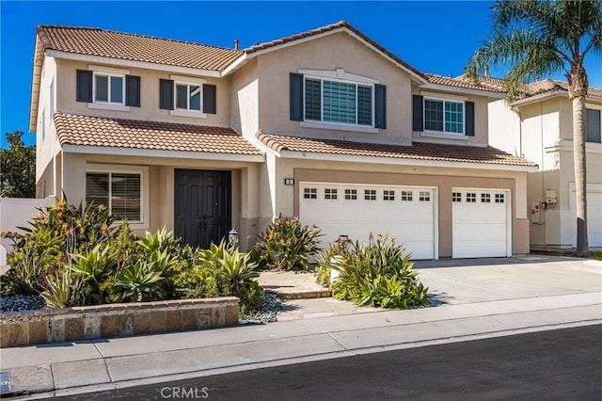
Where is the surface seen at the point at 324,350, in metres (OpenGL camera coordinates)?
(0.32, -2.10, -8.13)

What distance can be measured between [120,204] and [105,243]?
612 centimetres

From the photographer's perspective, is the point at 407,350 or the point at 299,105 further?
the point at 299,105

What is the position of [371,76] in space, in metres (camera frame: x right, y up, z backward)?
(2.24, 3.95, -18.52)

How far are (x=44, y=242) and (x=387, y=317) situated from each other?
6.50 metres

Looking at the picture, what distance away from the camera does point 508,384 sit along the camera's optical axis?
6.26m

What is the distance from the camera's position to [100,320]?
8422 millimetres

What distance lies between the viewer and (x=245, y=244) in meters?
16.8

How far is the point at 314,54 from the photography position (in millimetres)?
17719

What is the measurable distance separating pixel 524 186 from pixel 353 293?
11.0 meters

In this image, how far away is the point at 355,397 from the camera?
232 inches

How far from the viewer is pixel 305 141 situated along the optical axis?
1680 centimetres

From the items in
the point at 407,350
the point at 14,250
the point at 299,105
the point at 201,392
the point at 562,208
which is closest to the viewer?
the point at 201,392

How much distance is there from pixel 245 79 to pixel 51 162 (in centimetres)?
650

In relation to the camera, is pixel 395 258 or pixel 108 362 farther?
pixel 395 258

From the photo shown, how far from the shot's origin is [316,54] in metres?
17.8

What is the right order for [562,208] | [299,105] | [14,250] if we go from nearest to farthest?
[14,250] → [299,105] → [562,208]

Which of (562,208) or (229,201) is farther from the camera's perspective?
(562,208)

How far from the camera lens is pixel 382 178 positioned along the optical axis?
17.3m

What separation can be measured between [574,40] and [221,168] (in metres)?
12.8

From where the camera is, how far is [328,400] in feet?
19.1

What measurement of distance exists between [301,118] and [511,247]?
27.9 feet

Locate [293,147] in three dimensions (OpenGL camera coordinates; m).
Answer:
(-0.22, 1.45, -15.79)
